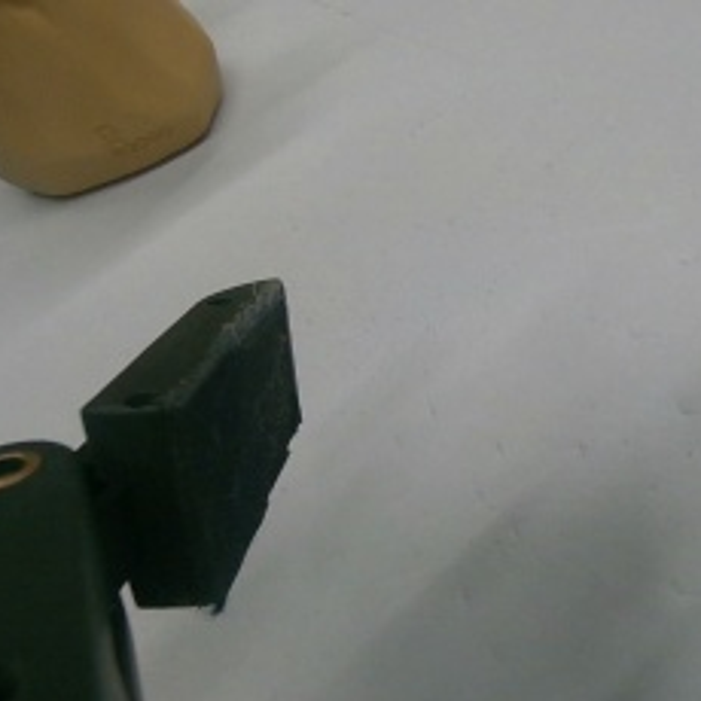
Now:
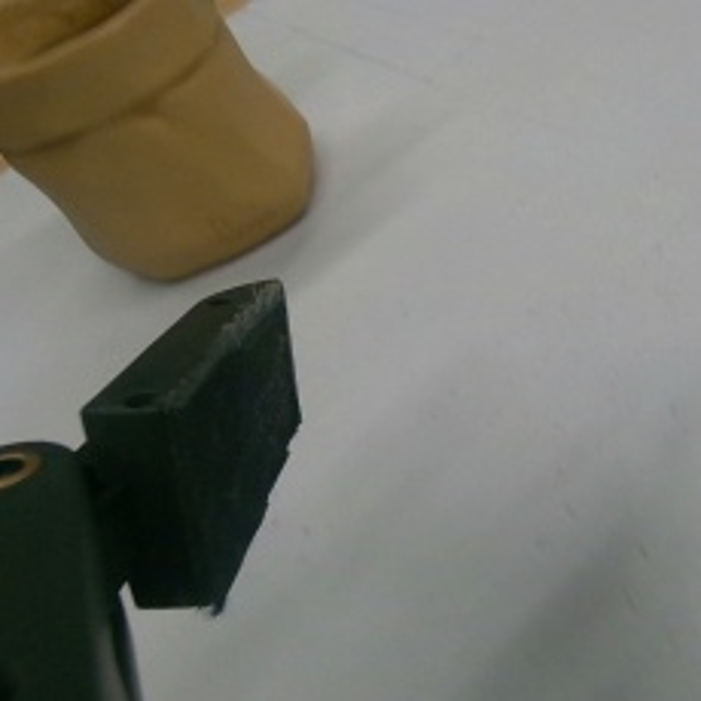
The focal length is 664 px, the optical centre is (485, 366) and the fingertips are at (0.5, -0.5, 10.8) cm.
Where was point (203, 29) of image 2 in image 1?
out of view
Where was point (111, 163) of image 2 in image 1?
out of view
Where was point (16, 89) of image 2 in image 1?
out of view
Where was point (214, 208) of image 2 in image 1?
[108, 119]
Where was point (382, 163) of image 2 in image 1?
[291, 87]
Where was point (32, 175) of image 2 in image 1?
out of view
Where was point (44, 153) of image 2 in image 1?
out of view
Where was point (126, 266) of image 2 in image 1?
[11, 178]
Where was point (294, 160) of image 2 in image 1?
[195, 76]
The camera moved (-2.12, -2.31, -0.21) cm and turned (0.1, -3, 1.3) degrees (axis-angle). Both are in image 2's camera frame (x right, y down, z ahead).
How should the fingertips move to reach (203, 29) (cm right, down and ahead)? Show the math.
Same point in image 1: out of view, so can't triangulate
Estimated depth ≈ 18.2 cm
Right of the camera = (x - centre x) · depth / focal length = (203 - 485) · 18.2 / 664 = -7.7 cm
Down from the camera = (y - centre y) · depth / focal length = (29 - 366) · 18.2 / 664 = -9.2 cm
Offset = (right, down, depth) - fingertips = (-7.7, -9.2, 18.2) - (0.5, -0.5, 10.8) = (-8.2, -8.7, 7.4) cm
Between the fingers? no
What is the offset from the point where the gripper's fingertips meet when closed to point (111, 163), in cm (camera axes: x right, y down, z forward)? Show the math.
Same point in image 1: out of view, so can't triangulate
Estimated depth ≈ 18.8 cm
Right of the camera = (x - centre x) · depth / focal length = (111 - 485) · 18.8 / 664 = -10.6 cm
Down from the camera = (y - centre y) · depth / focal length = (163 - 366) · 18.8 / 664 = -5.7 cm
Offset = (right, down, depth) - fingertips = (-10.6, -5.7, 18.8) - (0.5, -0.5, 10.8) = (-11.1, -5.2, 8.0) cm
Between the fingers? no
